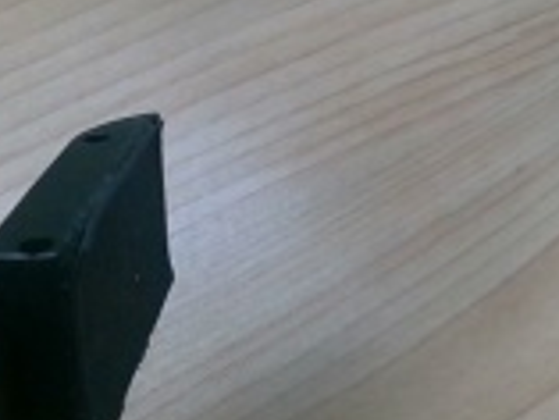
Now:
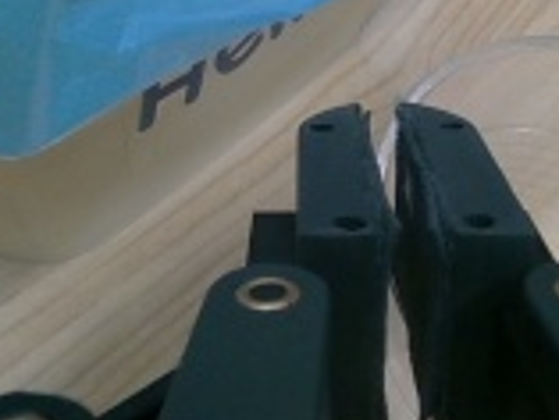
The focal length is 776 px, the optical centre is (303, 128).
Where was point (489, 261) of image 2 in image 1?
on the gripper
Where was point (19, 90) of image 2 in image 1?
out of view
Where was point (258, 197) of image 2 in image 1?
out of view
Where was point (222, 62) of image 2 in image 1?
out of view
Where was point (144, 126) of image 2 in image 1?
out of view
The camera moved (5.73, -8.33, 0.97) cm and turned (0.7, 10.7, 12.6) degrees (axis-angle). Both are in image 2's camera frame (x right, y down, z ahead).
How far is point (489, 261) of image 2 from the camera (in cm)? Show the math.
In image 1: it moves with the camera, so can't triangulate
Depth ≈ 7.9 cm
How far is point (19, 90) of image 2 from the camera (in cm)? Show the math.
In image 1: out of view, so can't triangulate
Depth ≈ 8.4 cm
